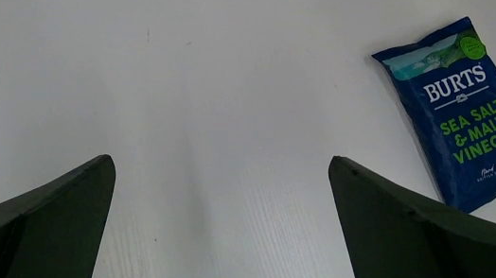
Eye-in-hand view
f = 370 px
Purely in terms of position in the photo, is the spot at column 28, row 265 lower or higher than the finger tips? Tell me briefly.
The spot at column 28, row 265 is lower in the photo.
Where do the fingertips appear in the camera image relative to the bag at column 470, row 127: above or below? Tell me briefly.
The fingertips appear below the bag at column 470, row 127 in the camera image.
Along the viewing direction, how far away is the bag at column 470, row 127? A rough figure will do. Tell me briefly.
About 0.39m.
